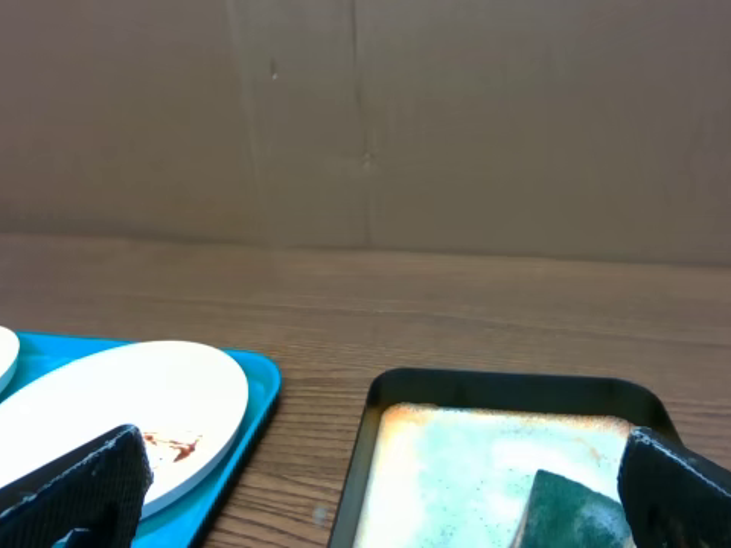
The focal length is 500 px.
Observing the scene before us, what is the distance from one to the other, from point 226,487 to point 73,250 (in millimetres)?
563

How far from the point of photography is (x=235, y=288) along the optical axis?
23.07 inches

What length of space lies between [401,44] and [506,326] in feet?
1.069

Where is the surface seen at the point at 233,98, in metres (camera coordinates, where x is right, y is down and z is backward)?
(-0.165, -0.220, -0.622)

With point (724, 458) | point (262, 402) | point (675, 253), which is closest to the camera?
point (724, 458)

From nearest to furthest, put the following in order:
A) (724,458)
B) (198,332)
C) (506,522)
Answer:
(506,522), (724,458), (198,332)

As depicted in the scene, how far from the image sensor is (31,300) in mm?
589

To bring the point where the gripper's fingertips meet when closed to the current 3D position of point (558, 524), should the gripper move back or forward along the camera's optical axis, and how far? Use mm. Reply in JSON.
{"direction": "forward", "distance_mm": 151}

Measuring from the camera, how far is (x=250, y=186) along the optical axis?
26.49 inches

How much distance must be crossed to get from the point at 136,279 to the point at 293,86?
308mm

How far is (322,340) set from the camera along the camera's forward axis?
0.473 metres

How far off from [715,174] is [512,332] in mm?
299

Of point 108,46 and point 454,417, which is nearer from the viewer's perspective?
point 454,417

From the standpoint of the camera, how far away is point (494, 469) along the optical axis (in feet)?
0.995

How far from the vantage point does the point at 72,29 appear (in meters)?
0.636

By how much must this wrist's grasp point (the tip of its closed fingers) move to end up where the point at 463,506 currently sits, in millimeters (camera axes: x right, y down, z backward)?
(54, 99, -188)

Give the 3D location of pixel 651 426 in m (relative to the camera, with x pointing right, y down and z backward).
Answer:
(0.187, 0.100, -0.316)

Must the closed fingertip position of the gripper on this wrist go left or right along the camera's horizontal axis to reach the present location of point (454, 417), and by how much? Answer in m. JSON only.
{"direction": "right", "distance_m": 0.060}

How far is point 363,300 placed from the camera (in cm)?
53.8

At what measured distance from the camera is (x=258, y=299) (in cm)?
55.8

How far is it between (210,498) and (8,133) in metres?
0.705

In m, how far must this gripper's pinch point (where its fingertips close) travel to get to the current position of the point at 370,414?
0.256

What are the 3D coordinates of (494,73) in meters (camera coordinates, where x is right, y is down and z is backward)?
(0.140, -0.218, -0.532)

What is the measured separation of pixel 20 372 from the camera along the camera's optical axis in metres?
0.448

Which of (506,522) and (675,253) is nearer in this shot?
(506,522)

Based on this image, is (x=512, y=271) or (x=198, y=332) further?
(x=512, y=271)

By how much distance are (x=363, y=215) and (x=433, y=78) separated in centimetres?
19.1
